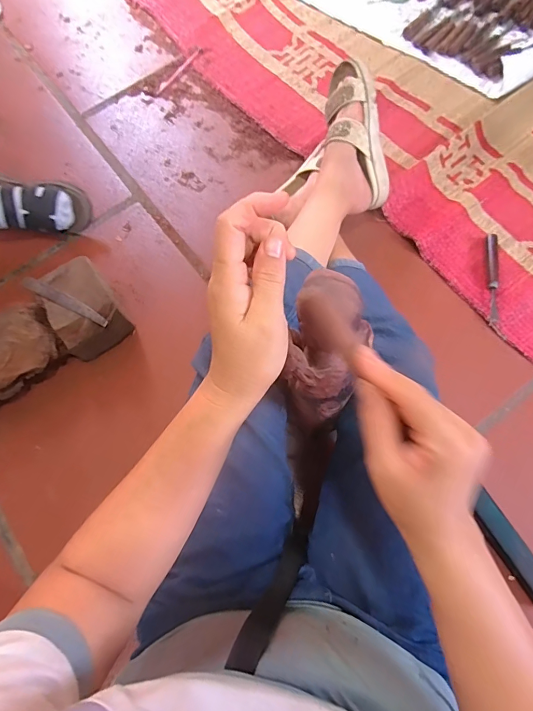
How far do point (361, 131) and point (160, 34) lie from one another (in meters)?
0.646

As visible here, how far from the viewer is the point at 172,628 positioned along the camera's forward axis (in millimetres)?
389

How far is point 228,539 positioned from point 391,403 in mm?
268

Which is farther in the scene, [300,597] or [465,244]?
[465,244]

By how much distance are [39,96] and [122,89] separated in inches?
7.44

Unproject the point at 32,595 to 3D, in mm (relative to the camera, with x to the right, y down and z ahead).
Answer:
(-168, 173, 285)

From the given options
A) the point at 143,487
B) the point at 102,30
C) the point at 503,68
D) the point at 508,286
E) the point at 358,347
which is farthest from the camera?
the point at 102,30

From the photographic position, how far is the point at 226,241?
25.2 centimetres

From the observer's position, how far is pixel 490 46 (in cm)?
88.4

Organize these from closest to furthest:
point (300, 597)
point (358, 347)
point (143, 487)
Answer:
point (358, 347) < point (143, 487) < point (300, 597)

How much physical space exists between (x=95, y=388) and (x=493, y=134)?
36.41 inches

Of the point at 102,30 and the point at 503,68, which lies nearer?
the point at 503,68

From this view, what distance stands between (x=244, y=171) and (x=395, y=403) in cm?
73.0

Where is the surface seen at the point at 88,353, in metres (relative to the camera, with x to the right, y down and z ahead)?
(-0.308, -0.002, 0.700)

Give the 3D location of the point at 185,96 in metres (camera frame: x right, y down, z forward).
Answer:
(-0.180, -0.578, 0.916)

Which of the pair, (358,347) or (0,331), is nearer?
(358,347)

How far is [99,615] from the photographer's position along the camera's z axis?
276 millimetres

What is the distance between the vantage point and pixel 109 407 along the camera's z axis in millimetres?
709

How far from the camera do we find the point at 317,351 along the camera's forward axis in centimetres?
35.0

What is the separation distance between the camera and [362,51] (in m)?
0.919

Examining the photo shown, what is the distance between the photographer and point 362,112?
25.93 inches

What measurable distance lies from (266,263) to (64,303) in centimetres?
52.6

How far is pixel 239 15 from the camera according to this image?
3.197ft
